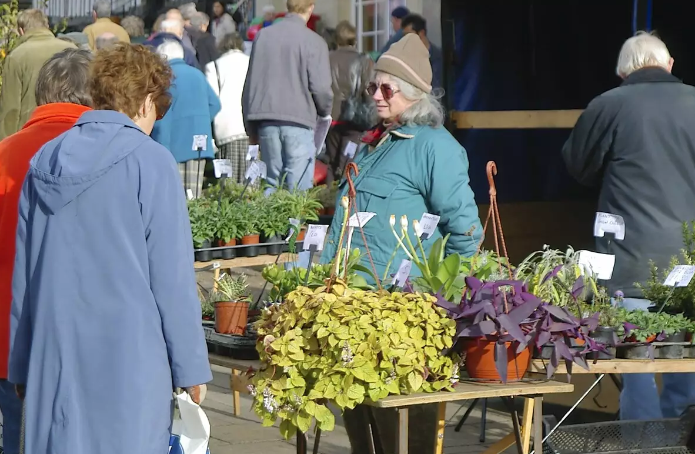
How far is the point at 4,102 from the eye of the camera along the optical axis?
932 centimetres

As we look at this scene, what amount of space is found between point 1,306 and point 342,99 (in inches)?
335

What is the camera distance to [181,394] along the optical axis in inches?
143

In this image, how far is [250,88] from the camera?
33.4 feet

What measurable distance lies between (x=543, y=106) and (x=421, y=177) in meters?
4.23

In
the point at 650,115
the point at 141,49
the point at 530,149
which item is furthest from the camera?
the point at 530,149

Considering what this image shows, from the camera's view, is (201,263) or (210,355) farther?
(201,263)

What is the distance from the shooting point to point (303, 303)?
3.86 meters

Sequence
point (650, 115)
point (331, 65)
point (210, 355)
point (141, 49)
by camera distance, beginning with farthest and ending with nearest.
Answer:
point (331, 65)
point (650, 115)
point (210, 355)
point (141, 49)

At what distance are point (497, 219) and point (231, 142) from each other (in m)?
8.06

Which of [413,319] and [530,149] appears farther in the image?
[530,149]

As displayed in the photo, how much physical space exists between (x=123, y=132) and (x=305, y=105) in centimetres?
674

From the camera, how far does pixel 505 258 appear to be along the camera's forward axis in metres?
4.20

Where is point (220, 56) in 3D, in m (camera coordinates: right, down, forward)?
(-1.14, -1.53, 12.43)

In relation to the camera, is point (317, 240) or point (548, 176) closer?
point (317, 240)

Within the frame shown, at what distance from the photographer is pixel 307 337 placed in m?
3.81

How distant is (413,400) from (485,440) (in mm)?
2826

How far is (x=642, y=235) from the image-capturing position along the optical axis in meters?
5.64

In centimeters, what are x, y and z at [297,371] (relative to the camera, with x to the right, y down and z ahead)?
(-14, 40, 382)

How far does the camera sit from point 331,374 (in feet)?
12.4

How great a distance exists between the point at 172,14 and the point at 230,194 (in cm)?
359

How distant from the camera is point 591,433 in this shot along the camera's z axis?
4775 mm

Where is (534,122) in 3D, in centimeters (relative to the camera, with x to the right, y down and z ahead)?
(110, -62, 821)
